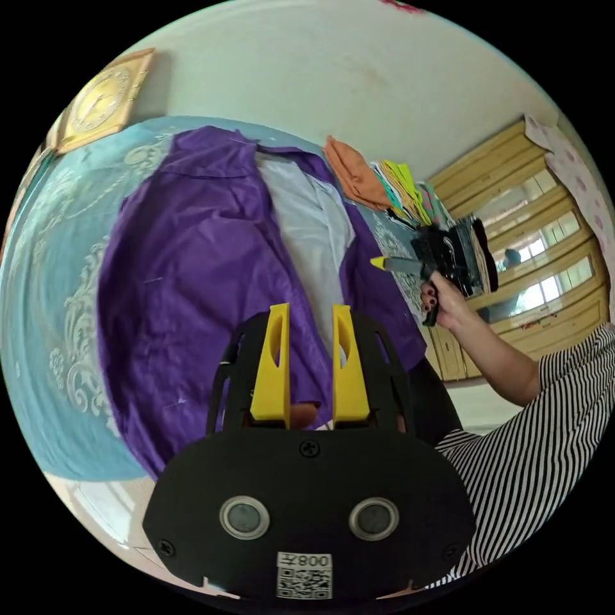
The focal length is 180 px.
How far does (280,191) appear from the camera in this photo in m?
0.43

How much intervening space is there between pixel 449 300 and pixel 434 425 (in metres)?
0.31

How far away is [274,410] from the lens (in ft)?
0.21

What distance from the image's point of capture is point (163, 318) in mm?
216

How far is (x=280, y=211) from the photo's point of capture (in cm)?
41.1

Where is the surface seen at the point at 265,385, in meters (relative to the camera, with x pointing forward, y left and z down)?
(0.072, 0.019, 0.031)

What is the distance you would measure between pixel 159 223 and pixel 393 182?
102.4 cm

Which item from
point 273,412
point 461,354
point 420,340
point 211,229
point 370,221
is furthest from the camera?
point 461,354

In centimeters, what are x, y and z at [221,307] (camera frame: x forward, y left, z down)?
(26.8, 14.0, -0.8)

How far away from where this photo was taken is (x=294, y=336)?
31.7 centimetres

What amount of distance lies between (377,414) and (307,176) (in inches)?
26.76

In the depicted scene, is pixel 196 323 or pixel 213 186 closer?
pixel 196 323

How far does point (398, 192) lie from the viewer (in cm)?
74.0

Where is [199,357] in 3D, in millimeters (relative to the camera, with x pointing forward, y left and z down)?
(227, 159, 65)

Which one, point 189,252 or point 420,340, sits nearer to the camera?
point 189,252

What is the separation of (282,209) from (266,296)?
10.23 inches

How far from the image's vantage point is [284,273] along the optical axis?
0.33 metres

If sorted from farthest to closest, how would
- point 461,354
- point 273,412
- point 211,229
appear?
1. point 461,354
2. point 211,229
3. point 273,412

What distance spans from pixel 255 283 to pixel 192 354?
159 millimetres

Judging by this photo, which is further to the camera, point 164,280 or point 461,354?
point 461,354

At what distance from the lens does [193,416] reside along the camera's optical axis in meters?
0.19

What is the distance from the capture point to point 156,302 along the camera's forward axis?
21.6cm

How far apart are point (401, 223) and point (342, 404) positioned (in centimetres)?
110.8
